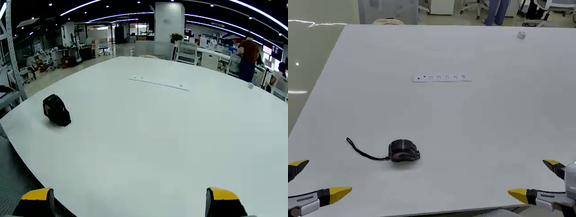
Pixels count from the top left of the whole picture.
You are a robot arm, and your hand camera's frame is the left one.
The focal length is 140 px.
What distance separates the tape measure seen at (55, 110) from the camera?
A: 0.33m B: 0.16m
A
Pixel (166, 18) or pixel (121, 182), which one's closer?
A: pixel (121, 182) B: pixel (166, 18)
A
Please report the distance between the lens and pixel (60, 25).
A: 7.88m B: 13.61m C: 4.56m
C
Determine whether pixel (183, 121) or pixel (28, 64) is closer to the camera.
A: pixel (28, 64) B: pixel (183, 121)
B
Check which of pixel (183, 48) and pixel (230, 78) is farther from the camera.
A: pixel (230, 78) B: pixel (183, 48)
B
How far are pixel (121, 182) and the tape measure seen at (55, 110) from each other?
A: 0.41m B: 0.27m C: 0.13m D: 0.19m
B
